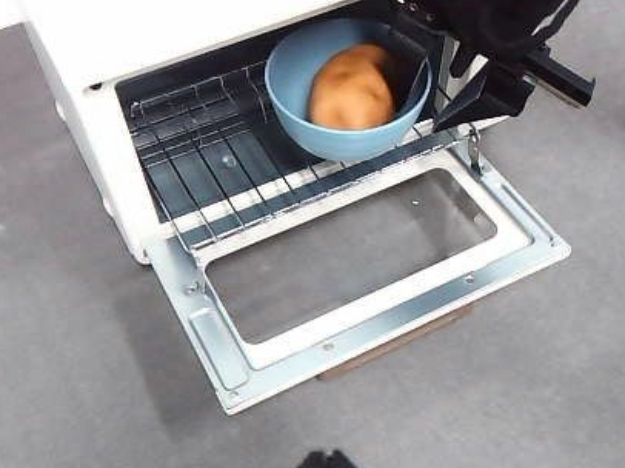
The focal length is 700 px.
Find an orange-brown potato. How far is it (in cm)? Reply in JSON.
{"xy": [353, 88], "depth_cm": 50.6}
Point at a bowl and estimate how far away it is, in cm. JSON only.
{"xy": [330, 136], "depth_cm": 49.8}
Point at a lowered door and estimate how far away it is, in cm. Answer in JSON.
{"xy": [208, 310], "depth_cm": 50.9}
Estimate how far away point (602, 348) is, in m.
0.54
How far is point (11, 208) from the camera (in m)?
0.61
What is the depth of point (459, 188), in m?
0.63
